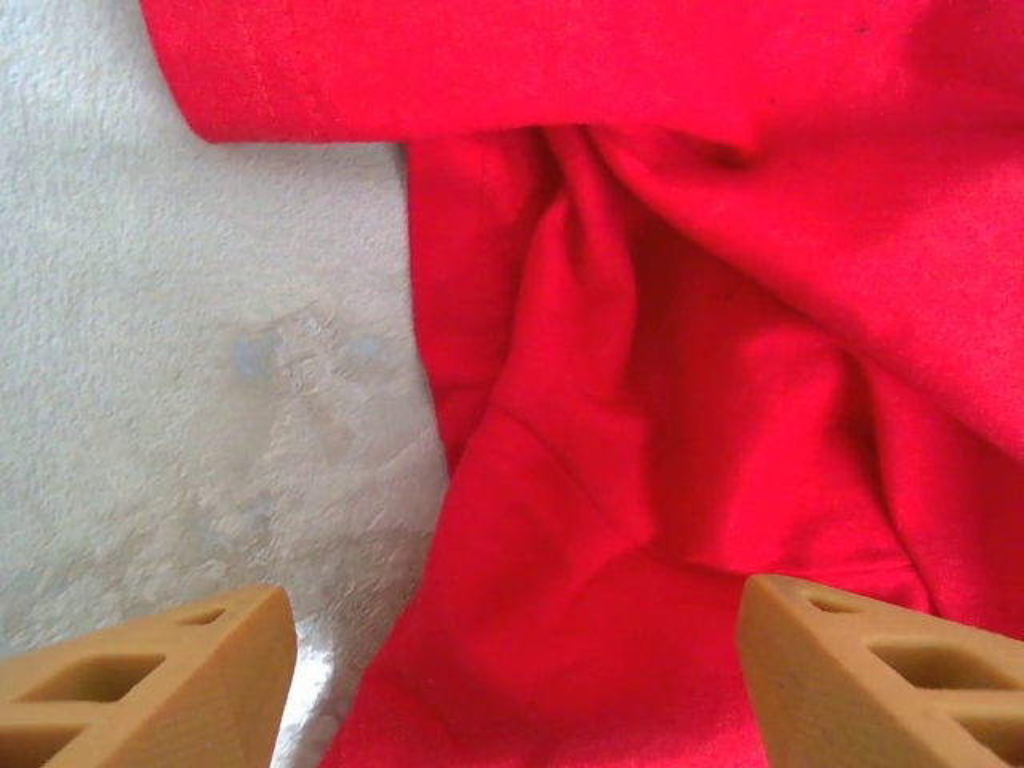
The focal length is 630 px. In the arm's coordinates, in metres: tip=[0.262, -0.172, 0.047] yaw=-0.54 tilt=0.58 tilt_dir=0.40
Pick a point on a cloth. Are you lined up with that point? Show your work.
Cloth: at (720, 296)
Going straight down, the gripper lands at: (460, 560)
Error right in the image ≈ 0.049 m
Error up in the image ≈ 0.052 m
Image right, in the arm's axes = (cos(yaw), sin(yaw)) = (cos(-0.54), sin(-0.54)) = (0.858, -0.514)
Image up, in the arm's axes = (-sin(yaw), cos(yaw)) = (0.514, 0.858)
Move = error right × image right + error up × image up = 0.049 × (0.858, -0.514) + 0.052 × (0.514, 0.858) = (0.069, 0.019) m
Goal = tip + move = (0.262, -0.172) + (0.069, 0.019) = (0.331, -0.153) m
Distance to move = √(0.069² + 0.019²) = 0.072 m
Lined up (within 0.02 m)? 0.072 ≥ 0.02, so no
